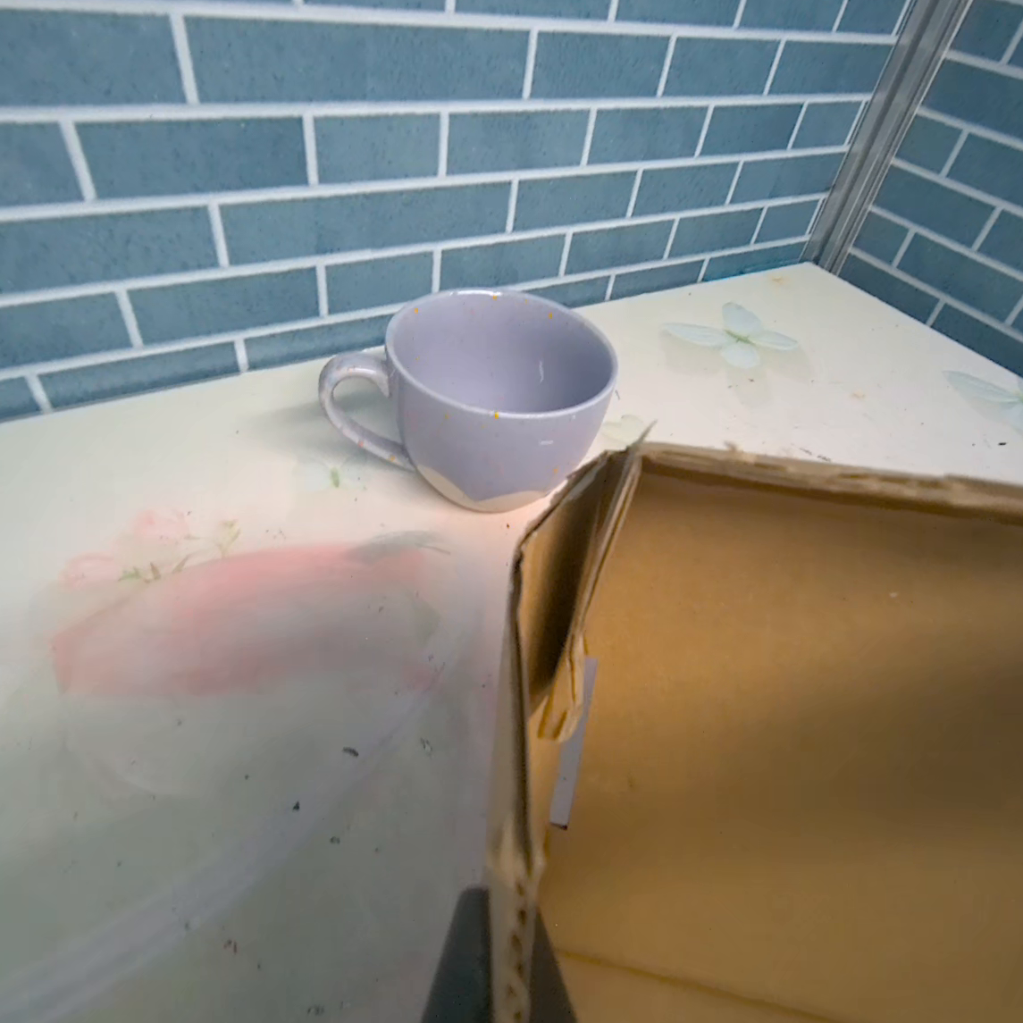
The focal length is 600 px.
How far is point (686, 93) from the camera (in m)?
0.49
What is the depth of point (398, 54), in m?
0.36
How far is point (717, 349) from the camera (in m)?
0.49
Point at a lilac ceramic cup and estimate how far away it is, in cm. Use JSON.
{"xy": [493, 368], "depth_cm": 37.2}
